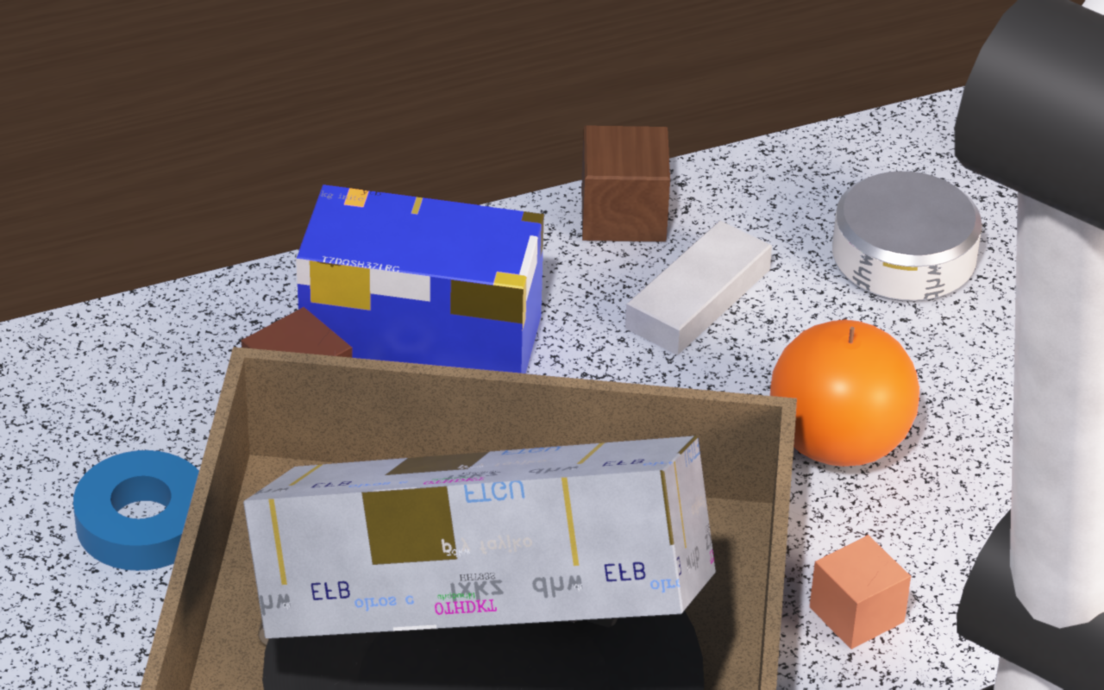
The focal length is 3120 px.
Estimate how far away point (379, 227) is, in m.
1.727
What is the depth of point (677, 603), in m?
1.446
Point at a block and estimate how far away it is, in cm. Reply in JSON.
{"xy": [860, 592], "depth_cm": 159.0}
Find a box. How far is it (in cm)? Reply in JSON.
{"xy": [482, 538], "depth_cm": 146.5}
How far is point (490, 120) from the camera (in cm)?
317.6
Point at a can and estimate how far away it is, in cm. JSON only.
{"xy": [906, 235], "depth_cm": 180.0}
